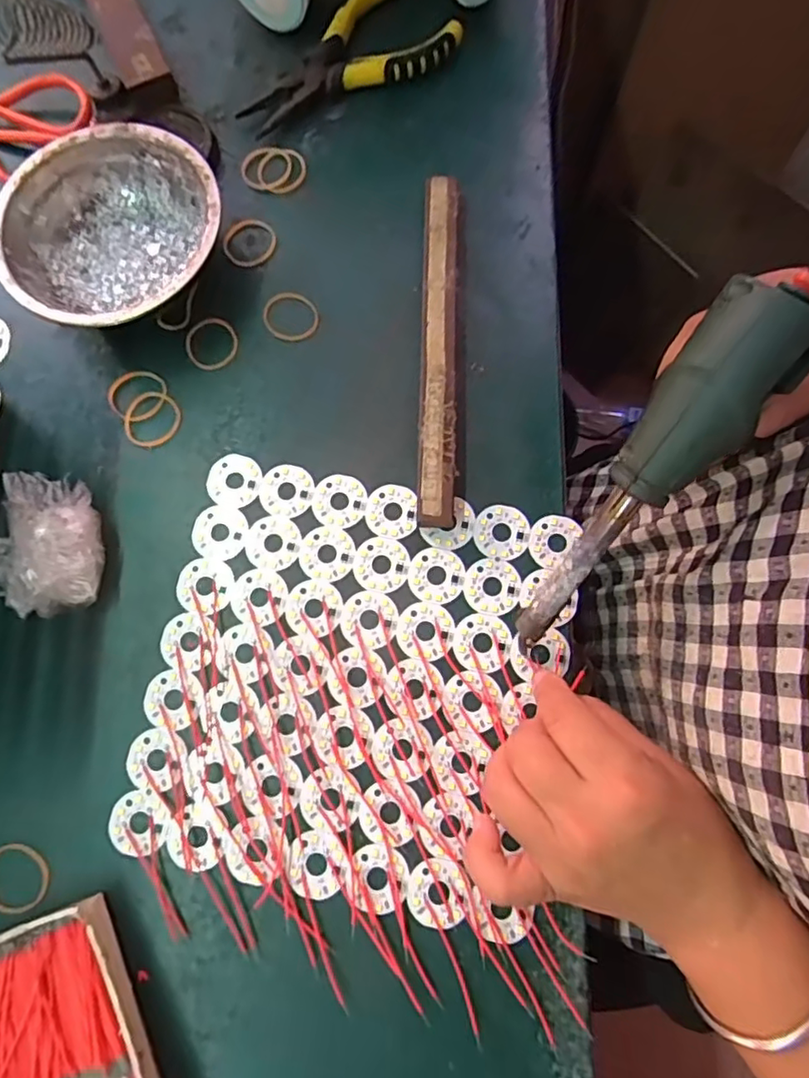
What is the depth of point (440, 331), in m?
0.334
